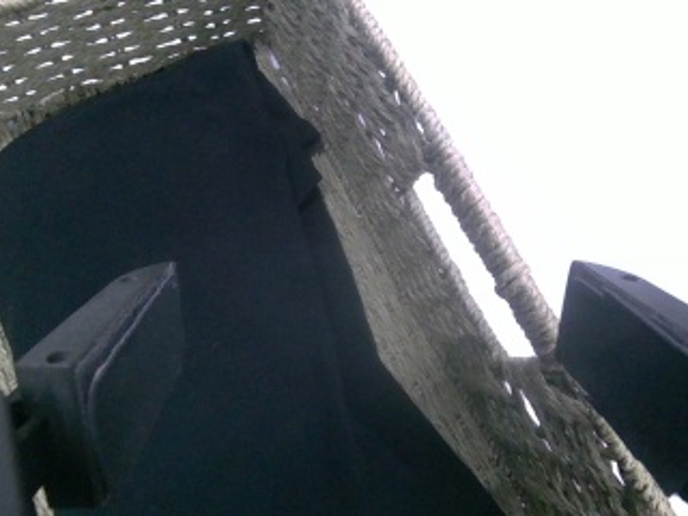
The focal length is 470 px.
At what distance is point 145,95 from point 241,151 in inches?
2.23

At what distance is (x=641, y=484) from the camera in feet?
0.480

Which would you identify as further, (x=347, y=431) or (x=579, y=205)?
(x=579, y=205)

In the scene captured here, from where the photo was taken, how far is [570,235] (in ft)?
0.982

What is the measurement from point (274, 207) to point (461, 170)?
11.4cm

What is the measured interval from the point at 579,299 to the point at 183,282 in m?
0.180

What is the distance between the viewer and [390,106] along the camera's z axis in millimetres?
177

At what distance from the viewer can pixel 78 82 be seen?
250mm

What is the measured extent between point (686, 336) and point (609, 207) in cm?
27.2

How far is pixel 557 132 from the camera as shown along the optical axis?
317mm

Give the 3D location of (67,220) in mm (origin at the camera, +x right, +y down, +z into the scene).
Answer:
(-132, -18, 217)

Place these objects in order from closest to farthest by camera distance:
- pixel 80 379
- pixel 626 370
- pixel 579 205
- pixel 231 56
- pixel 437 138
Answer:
pixel 80 379
pixel 626 370
pixel 437 138
pixel 231 56
pixel 579 205

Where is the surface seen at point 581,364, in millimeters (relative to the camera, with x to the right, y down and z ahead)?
(46, 21, 92)

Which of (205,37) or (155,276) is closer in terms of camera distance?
(155,276)

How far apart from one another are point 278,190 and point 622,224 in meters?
0.225

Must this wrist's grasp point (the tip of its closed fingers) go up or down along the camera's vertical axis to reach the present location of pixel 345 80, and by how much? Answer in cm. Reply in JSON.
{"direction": "up", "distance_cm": 8.6}

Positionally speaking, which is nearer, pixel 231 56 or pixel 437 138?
pixel 437 138

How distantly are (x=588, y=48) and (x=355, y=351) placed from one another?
0.279 m

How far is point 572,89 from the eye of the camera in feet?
1.075

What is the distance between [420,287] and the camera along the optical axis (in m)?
0.232

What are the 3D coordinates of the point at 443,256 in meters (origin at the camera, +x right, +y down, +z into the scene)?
(0.042, 0.000, 0.198)

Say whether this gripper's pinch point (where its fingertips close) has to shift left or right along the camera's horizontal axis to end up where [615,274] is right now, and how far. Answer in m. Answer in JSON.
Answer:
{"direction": "right", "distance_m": 0.046}

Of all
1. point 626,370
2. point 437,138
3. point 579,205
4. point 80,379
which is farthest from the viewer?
point 579,205

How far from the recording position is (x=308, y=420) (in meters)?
0.222

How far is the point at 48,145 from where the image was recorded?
219mm

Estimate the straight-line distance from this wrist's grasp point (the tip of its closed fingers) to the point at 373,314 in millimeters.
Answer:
144

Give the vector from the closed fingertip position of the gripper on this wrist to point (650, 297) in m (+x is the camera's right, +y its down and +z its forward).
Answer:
(0.047, -0.001, -0.033)
